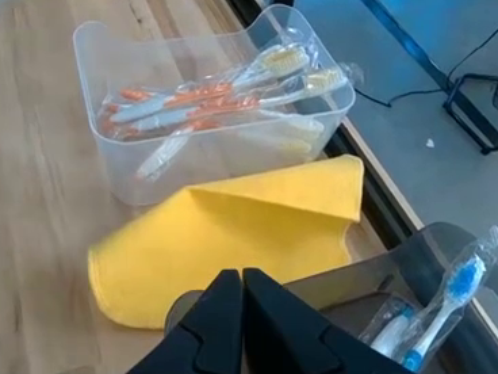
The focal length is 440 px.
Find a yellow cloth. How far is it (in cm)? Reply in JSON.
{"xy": [267, 221], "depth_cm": 32.8}
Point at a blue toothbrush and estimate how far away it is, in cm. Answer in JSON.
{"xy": [462, 285], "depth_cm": 24.5}
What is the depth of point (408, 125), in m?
1.767
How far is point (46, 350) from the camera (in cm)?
28.2
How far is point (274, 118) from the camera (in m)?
0.365
